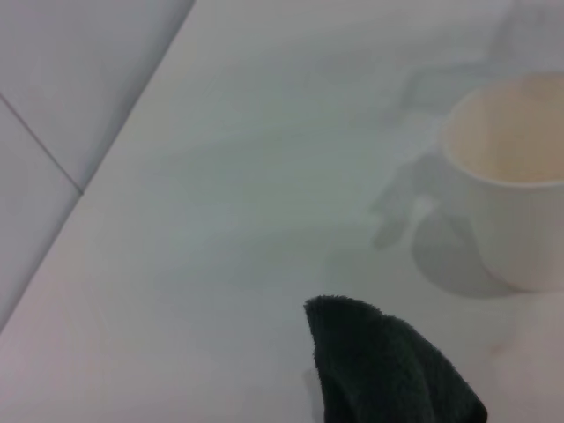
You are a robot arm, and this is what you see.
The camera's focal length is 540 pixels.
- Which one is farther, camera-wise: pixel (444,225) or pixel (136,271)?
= pixel (136,271)
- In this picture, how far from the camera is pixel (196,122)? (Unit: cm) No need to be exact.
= 47
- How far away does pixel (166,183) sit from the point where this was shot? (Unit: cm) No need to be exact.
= 42
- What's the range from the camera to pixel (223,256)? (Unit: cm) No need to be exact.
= 34
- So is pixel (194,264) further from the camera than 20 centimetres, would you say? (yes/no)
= Yes
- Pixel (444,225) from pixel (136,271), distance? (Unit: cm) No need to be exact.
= 20
